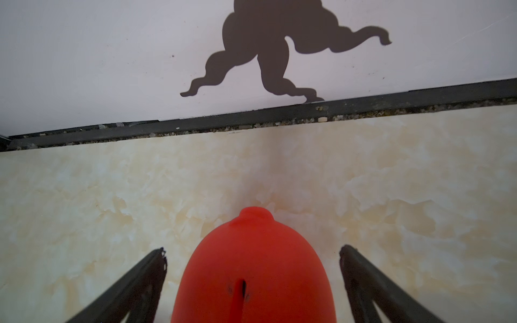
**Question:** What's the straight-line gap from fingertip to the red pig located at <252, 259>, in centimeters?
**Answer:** 0.2

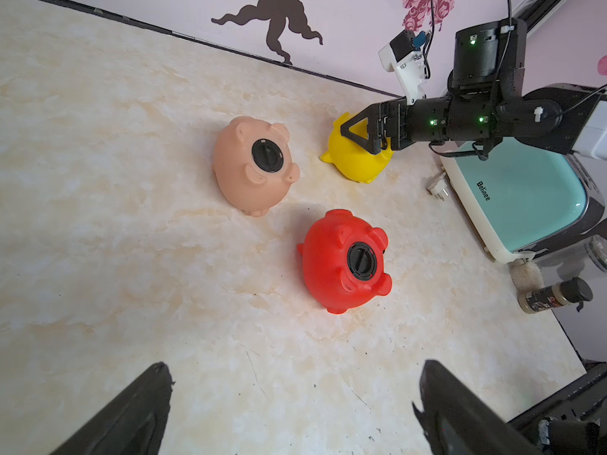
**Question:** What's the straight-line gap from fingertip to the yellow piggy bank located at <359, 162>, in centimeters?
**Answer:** 42.3

